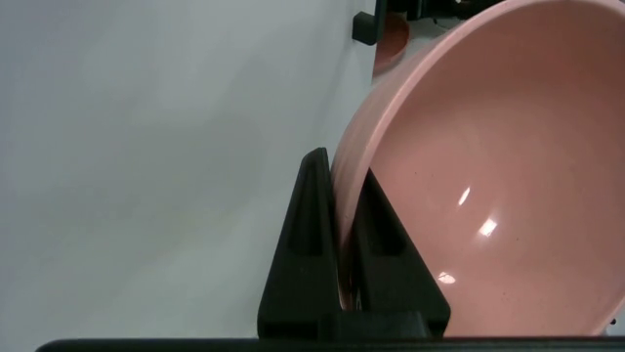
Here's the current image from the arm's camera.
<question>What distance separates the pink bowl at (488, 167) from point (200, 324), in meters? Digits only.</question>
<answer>0.254</answer>
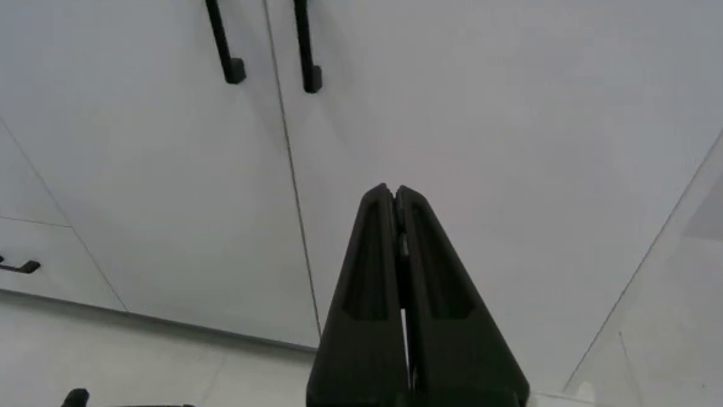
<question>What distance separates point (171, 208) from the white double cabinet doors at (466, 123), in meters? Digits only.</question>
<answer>0.406</answer>
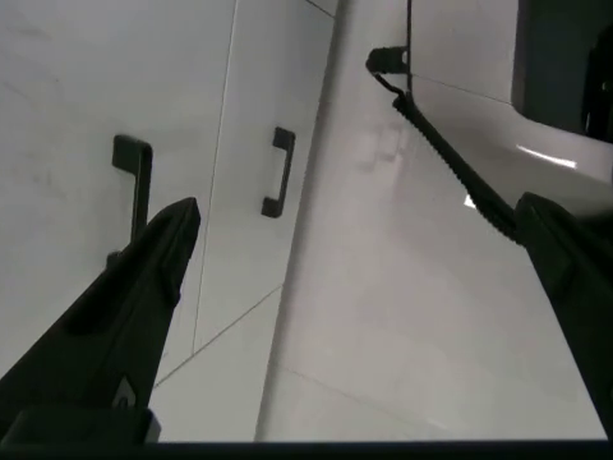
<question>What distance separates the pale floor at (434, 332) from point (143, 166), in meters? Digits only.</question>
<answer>0.543</answer>
